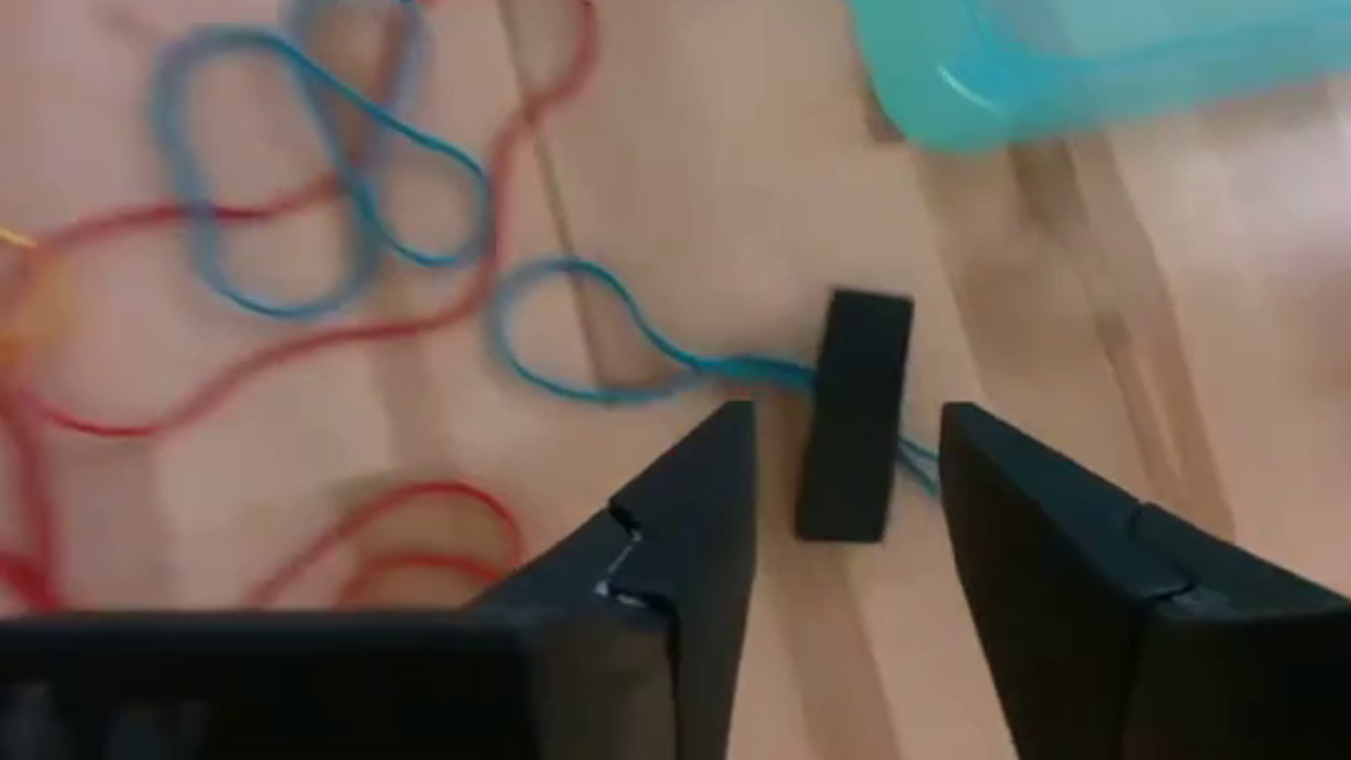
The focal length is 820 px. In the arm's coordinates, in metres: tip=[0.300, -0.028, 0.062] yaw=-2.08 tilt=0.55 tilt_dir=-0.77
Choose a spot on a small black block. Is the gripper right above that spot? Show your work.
Small black block: at (853, 449)
Where the gripper would land: (782, 445)
Error right in the picture ≈ 0.015 m
Error up in the picture ≈ -0.001 m
Picture right, in the arm's axes = (cos(yaw), sin(yaw)) = (cos(-2.08), sin(-2.08)) = (-0.487, -0.873)
Picture up, in the arm's axes = (-sin(yaw), cos(yaw)) = (0.873, -0.487)
Move = error right * picture right + error up * picture up = 0.015 * (-0.487, -0.873) + (-0.001) * (0.873, -0.487) = (-0.008, -0.013) m
Target = tip + move = (0.300, -0.028) + (-0.008, -0.013) = (0.292, -0.041) m
Distance to move = sqrt((-0.008)^2 + (-0.013)^2) = 0.015 m
Lined up (within 0.02 m)? 0.015 < 0.02, so yes
